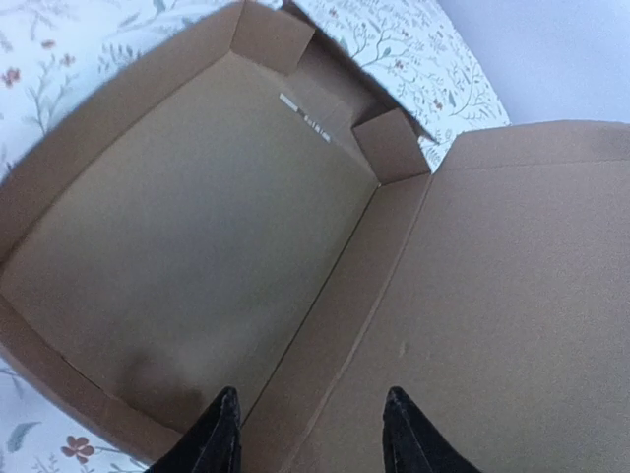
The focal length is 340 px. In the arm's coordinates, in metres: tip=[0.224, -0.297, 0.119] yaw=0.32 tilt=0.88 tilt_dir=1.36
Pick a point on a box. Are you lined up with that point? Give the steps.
Box: at (237, 221)
Spot straight below the gripper: (211, 365)
Error right in the image ~ 0.013 m
Error up in the image ~ 0.096 m
Image right, in the arm's axes = (cos(yaw), sin(yaw)) = (cos(0.32), sin(0.32)) = (0.949, 0.315)
Image up, in the arm's axes = (-sin(yaw), cos(yaw)) = (-0.315, 0.949)
Move = error right * image right + error up * image up = 0.013 * (0.949, 0.315) + 0.096 * (-0.315, 0.949) = (-0.018, 0.095) m
New position = tip + move = (0.224, -0.297) + (-0.018, 0.095) = (0.206, -0.202) m
Length of the move = sqrt((-0.018)**2 + 0.095**2) = 0.097 m
Lined up (within 0.02 m)? 0.097 >= 0.02, so no
